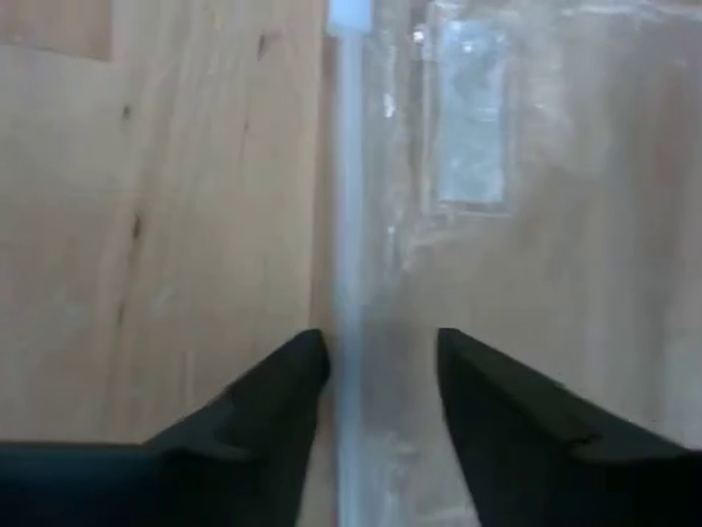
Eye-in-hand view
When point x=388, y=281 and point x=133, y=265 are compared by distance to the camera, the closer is point x=133, y=265.
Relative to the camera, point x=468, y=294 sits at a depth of 119 mm.
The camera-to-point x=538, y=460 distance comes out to 65 mm.
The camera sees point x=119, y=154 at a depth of 83 mm.
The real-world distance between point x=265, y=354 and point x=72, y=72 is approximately 63 mm.
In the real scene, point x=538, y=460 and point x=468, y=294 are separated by 57 mm, point to point.
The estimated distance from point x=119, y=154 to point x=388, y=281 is 62 mm.
